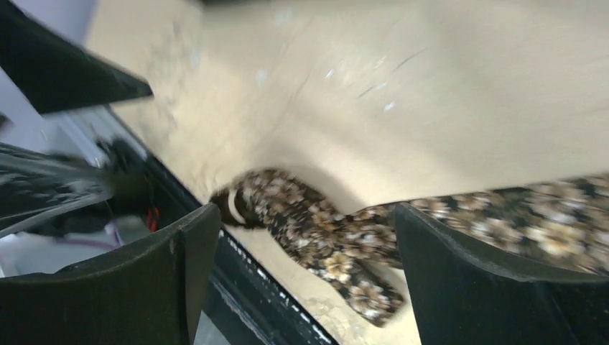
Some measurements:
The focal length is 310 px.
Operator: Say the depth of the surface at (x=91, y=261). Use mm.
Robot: around 81 mm
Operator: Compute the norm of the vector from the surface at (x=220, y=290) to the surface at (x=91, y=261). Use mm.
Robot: around 343 mm
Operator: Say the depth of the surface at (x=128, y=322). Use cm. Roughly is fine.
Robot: around 7 cm
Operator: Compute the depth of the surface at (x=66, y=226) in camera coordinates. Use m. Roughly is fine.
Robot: around 0.33 m
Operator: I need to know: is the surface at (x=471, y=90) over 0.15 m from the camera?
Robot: yes
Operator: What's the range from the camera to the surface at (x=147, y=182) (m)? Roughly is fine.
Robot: around 0.43 m
